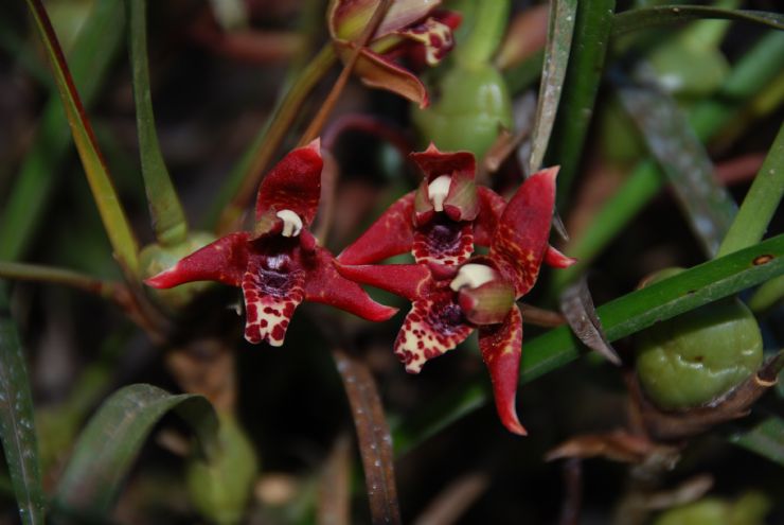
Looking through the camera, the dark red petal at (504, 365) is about 225 mm away.
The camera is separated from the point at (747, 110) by 308 mm.
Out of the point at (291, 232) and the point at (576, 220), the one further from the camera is the point at (576, 220).
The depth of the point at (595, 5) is 238 mm.
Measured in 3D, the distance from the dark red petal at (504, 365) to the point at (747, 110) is 112 mm.
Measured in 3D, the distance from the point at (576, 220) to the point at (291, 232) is 101 mm.
